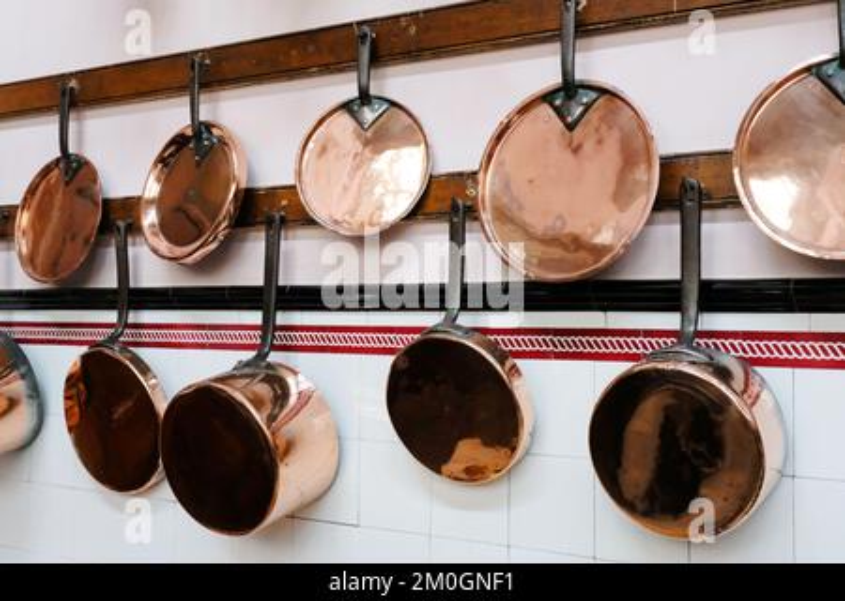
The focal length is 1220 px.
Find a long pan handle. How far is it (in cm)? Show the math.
Position in the image: (690, 260)
Edges: (688, 348), (691, 179)
Span in pixels = sqrt((691 - 688)^2 + (348 - 179)^2) = 169 px
Physical span ≈ 22.4 cm
Depth = focal length * physical span / span in pixels = 1220 * 22.4 / 169 = 161.7 cm
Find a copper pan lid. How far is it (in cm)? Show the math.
Position in the image: (363, 160)
Edges: (350, 235), (370, 30)
Span in pixels = sqrt((370 - 350)^2 + (235 - 30)^2) = 206 px
Physical span ≈ 31.8 cm
Depth = focal length * physical span / span in pixels = 1220 * 31.8 / 206 = 188.3 cm
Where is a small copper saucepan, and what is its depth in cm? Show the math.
Position in the image: (688, 425)
Edges: (688, 538), (691, 181)
Span in pixels = sqrt((691 - 688)^2 + (538 - 181)^2) = 357 px
Physical span ≈ 47.0 cm
Depth = focal length * physical span / span in pixels = 1220 * 47.0 / 357 = 160.6 cm
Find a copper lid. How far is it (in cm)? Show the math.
Position in the image: (568, 186)
Edges: (507, 261), (631, 106)
Span in pixels = sqrt((631 - 507)^2 + (261 - 106)^2) = 198 px
Physical span ≈ 28.2 cm
Depth = focal length * physical span / span in pixels = 1220 * 28.2 / 198 = 173.8 cm
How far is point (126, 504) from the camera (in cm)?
210.9
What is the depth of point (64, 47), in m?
2.219
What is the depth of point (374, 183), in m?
1.876
